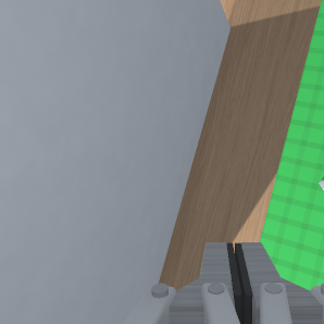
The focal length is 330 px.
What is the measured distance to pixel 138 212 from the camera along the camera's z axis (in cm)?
85.4

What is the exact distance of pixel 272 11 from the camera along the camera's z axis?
3.581ft

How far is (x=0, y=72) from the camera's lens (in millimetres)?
436

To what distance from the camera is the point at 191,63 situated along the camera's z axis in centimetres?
92.6

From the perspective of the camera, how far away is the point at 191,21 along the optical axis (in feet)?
2.832

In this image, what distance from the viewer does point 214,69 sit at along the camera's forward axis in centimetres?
109.6

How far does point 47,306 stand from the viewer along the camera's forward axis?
62.6cm

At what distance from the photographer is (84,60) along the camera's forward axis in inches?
21.90

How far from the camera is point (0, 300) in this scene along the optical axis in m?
0.528
